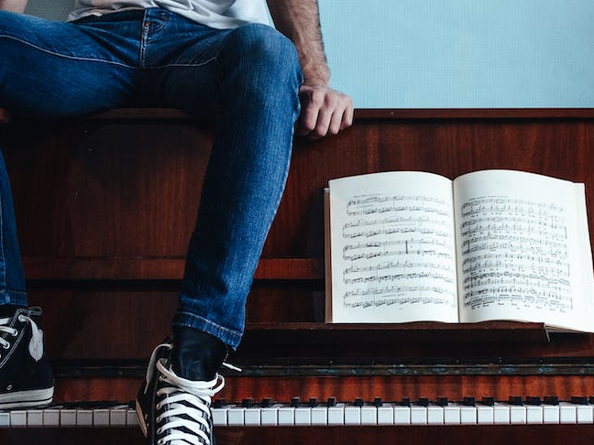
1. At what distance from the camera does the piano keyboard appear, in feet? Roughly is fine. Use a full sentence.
From where the picture was taken, the piano keyboard is about 4 feet away.
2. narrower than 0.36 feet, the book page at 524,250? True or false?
false
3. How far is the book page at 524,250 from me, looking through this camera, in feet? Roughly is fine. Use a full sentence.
The book page at 524,250 has a depth from the camera of 5 feet.
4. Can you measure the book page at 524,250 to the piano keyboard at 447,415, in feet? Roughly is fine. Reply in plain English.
Straight-line distance, the book page at 524,250 to the piano keyboard at 447,415: 1 foot.
